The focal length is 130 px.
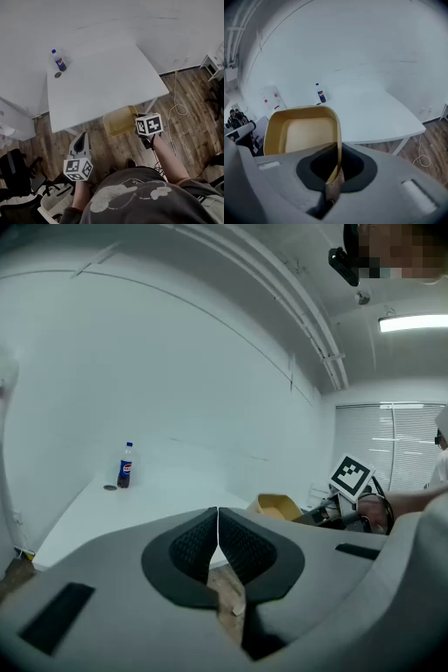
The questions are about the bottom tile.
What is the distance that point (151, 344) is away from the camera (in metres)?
0.658

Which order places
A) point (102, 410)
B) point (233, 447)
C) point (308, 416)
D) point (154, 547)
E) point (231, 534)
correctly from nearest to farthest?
point (154, 547), point (231, 534), point (102, 410), point (233, 447), point (308, 416)

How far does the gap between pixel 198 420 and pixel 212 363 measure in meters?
0.487

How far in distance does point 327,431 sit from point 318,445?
402 millimetres

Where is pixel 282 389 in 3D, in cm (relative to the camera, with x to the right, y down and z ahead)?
(77.5, -76.8, 156.8)

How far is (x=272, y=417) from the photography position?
144.3 centimetres

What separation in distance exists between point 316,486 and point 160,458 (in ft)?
9.437

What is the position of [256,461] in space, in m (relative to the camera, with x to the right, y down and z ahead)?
(0.333, 0.138, 1.319)

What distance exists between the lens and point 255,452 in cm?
128.9

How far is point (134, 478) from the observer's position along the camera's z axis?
0.679 m

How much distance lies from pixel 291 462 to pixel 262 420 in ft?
2.833

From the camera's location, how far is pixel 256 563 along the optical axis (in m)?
0.066

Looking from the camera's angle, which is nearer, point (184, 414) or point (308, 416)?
point (184, 414)

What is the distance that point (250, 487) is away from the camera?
129.2 cm

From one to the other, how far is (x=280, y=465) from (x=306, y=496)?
1.452 metres

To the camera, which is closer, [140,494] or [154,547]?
[154,547]

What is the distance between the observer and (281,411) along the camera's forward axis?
5.094 feet

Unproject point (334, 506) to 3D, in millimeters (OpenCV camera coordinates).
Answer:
(208, 108, 196)

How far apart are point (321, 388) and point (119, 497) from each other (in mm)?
3934

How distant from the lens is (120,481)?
0.562 m

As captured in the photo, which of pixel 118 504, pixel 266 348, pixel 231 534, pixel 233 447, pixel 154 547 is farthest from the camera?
pixel 266 348

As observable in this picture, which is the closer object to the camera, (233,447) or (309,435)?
(233,447)

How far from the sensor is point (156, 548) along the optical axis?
5.2 cm
